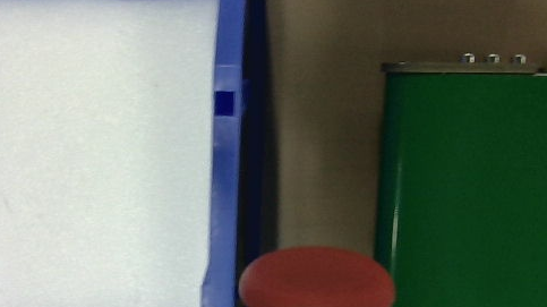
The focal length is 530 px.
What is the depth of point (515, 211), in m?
0.30
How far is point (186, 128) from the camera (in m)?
0.33
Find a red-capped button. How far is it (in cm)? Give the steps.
Position in the image: (315, 290)
Edges: (239, 292), (394, 292)
Span in the image = 394 - 239 = 155 px
Real span ≈ 4.2 cm
Depth = focal length · real span / span in the image = 530 · 4.2 / 155 = 14.4 cm
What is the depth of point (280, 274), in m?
0.15
